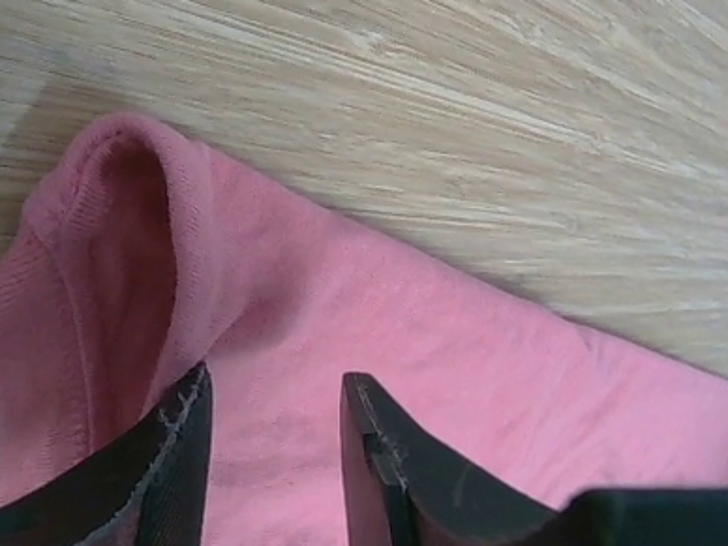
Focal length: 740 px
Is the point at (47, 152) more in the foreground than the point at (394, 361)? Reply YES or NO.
YES
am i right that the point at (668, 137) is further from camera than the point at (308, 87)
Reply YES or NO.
YES
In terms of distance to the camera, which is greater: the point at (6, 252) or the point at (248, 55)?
Farther: the point at (248, 55)
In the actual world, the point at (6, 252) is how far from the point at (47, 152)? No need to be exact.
That's roughly 0.02 m.
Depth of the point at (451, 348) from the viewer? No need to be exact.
I'd say 0.22 m.
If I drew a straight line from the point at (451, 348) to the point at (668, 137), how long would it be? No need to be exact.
Close to 0.14 m.
